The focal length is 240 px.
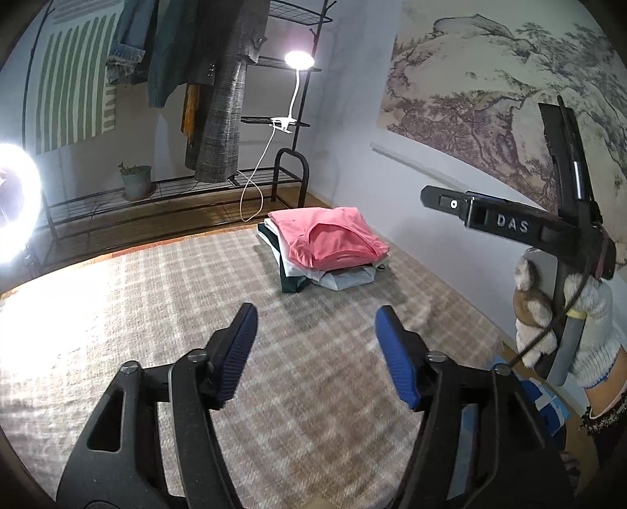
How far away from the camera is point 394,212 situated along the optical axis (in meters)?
1.216

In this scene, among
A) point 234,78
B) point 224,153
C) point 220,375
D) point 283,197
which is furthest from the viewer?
point 283,197

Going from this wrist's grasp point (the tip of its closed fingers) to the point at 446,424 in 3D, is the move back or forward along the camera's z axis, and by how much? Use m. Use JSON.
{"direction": "back", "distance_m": 0.083}

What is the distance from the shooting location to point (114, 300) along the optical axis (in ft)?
1.019

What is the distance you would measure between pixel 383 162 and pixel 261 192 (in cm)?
78.8

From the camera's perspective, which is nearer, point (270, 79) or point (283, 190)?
point (270, 79)

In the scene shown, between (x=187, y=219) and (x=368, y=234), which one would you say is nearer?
(x=368, y=234)

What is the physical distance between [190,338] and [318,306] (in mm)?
222

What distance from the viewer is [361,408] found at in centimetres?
26.5

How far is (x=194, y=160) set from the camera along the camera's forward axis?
32.91 inches

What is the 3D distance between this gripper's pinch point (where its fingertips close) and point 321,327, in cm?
26.6

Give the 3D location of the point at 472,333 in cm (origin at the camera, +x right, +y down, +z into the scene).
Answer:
(33.8, 17.6, 41.7)

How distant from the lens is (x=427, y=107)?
881 mm

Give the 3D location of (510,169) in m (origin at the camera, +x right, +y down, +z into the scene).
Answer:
(0.760, -0.315, 0.671)

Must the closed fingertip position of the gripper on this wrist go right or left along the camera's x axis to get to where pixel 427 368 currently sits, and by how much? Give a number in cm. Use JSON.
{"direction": "right", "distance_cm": 4.1}

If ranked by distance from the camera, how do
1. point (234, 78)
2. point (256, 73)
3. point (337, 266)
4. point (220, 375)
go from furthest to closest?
point (256, 73) > point (234, 78) > point (337, 266) > point (220, 375)

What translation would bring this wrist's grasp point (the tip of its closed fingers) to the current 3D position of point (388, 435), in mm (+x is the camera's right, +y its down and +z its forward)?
(94, 200, 100)

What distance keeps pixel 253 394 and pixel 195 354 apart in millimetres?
238

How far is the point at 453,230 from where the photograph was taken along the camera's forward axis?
96.2cm

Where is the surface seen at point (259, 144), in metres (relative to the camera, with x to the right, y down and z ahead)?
(-0.363, -0.697, 1.446)

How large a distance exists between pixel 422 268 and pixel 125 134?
1.493 metres

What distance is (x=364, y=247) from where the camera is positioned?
518 mm

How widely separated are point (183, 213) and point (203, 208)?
126mm

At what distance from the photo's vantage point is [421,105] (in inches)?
35.33

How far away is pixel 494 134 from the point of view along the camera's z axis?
0.679m

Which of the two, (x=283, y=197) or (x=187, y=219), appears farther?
(x=283, y=197)
